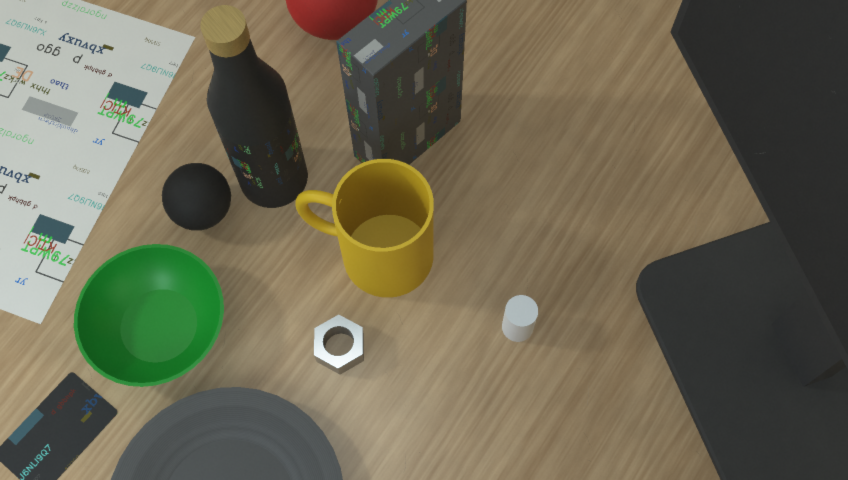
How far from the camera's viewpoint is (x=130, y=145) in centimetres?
89.9

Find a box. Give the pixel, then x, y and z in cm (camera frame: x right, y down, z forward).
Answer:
(403, 77), at (-1.5, -12.1, 75.3)

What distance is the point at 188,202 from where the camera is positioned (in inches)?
32.30

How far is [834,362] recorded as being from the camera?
2.421ft

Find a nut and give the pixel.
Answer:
(334,329)

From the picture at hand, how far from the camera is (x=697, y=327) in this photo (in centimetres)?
82.0

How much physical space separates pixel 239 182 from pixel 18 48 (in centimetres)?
26.8

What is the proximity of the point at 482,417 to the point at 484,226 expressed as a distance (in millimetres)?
165

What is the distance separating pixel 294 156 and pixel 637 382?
331 millimetres

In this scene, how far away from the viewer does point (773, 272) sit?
2.749 ft

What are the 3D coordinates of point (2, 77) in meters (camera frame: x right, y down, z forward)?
(-0.385, -0.148, 0.927)

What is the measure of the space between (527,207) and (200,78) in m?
0.320

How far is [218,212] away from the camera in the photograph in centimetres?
83.5

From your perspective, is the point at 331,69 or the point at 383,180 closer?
the point at 383,180

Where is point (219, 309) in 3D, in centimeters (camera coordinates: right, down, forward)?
(-16.2, 5.5, 80.6)

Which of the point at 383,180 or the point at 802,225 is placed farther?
the point at 383,180

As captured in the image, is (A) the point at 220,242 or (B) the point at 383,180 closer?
(B) the point at 383,180

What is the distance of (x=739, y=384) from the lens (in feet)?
2.632

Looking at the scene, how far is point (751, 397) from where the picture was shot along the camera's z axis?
0.798 metres
